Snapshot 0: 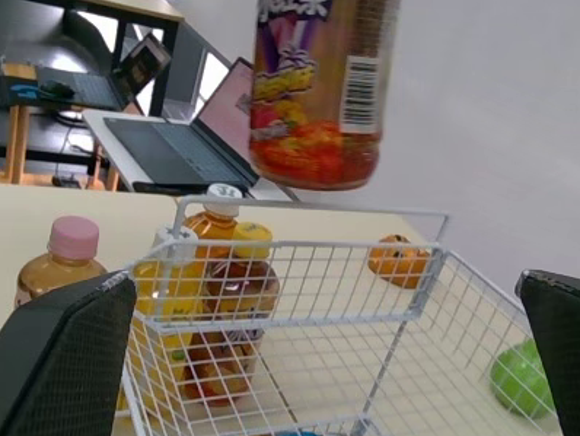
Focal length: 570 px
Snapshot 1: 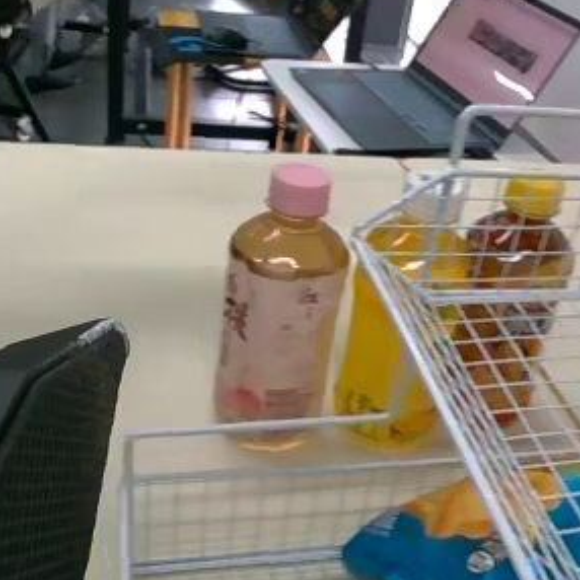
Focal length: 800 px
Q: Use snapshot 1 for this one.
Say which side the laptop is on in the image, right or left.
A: Right.
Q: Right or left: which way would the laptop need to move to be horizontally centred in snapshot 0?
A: Right.
